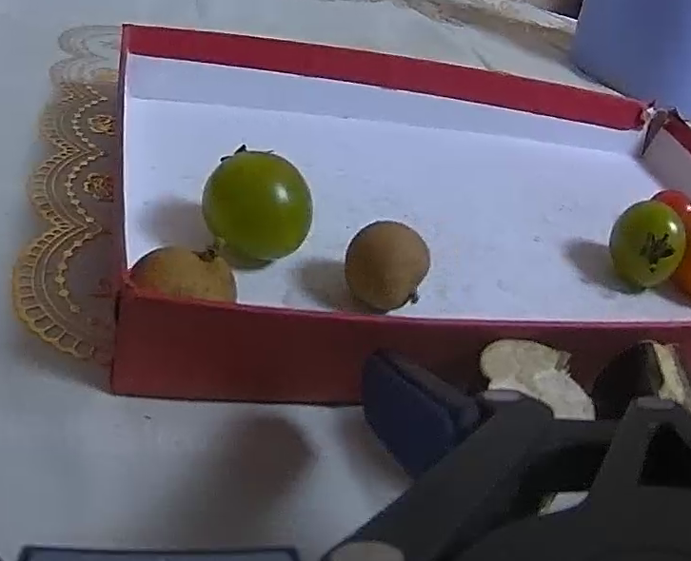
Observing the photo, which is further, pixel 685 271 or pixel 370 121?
pixel 370 121

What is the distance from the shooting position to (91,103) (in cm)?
29.4

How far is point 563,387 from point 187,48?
0.721 ft

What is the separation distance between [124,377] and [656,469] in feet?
0.400

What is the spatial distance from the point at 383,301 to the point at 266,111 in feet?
0.459

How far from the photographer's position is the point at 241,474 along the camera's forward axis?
16.1 cm

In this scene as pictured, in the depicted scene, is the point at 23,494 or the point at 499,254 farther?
the point at 499,254

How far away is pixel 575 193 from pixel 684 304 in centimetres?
8.6

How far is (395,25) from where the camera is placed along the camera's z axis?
52.3cm

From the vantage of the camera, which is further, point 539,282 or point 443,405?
point 539,282

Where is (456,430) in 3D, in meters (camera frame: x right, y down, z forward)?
(0.018, 0.024, 0.111)

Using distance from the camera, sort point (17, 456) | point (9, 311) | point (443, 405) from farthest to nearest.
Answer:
point (9, 311) → point (17, 456) → point (443, 405)

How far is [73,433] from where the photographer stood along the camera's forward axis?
0.511ft

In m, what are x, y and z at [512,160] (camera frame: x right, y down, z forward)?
(0.086, -0.058, 0.351)

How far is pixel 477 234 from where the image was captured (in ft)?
0.925

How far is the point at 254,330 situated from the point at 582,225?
0.669ft

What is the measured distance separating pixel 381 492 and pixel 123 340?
0.072 meters

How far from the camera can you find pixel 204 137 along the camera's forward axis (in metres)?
0.288

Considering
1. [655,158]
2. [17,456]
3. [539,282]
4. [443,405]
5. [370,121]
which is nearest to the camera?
[443,405]

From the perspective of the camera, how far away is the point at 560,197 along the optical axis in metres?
0.332

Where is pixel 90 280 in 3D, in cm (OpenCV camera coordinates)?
(-7.5, 0.1, 20.0)

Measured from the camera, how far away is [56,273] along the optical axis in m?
0.198

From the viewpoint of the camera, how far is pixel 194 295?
0.170 m
